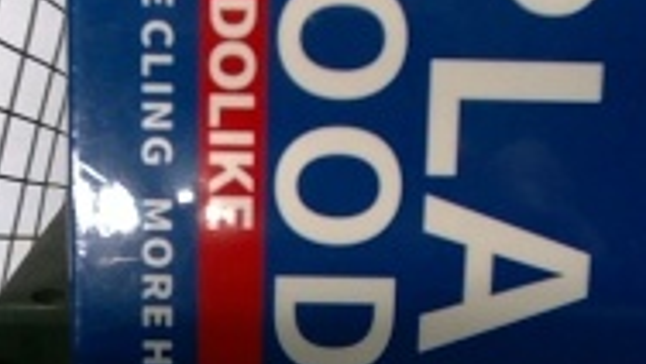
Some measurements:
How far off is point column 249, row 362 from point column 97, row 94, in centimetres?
2.5 centimetres
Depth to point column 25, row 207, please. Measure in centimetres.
20.1 centimetres
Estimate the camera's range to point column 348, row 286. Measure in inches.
2.4 inches
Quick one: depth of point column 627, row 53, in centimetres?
5.7 centimetres
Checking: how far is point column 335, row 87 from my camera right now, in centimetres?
5.6 centimetres
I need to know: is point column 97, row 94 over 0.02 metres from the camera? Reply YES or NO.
YES
